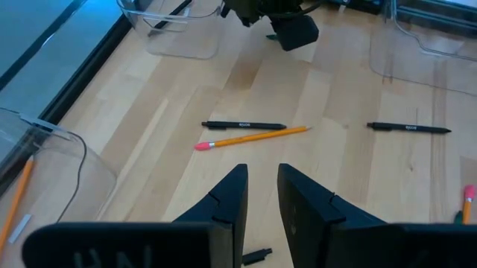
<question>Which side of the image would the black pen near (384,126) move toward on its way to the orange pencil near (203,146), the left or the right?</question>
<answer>Left</answer>
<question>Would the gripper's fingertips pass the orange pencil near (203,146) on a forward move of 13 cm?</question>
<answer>No</answer>
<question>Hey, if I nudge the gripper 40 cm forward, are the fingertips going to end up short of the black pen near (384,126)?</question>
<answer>No</answer>
